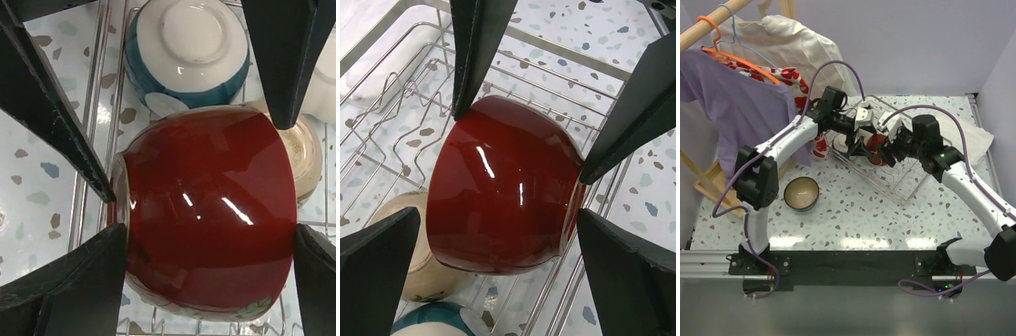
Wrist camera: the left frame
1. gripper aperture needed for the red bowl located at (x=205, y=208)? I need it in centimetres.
Around 6.8 cm across.
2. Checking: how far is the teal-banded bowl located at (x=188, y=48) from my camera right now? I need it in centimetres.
About 28.0 cm from the camera.
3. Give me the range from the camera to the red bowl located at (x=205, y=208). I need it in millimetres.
Roughly 139 mm.
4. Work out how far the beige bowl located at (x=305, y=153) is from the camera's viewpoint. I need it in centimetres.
Its depth is about 28.6 cm.
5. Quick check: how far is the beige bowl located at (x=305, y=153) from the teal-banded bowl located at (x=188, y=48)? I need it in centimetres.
That's roughly 12.4 cm.
